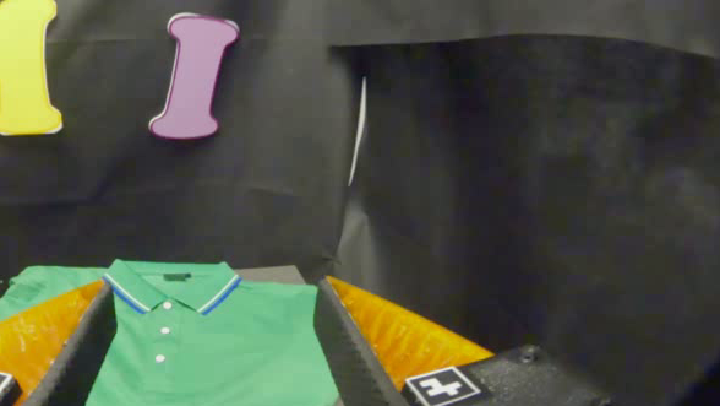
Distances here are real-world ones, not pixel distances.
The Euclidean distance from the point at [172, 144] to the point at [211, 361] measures 56 cm.
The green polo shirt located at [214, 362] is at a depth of 32 cm.
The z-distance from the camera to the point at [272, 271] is 52 cm.
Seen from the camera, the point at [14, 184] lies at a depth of 56 cm.
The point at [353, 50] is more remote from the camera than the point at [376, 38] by 14 cm.
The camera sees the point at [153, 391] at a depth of 27 cm.
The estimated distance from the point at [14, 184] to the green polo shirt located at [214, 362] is 63 cm.
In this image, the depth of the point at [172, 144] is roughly 71 cm.
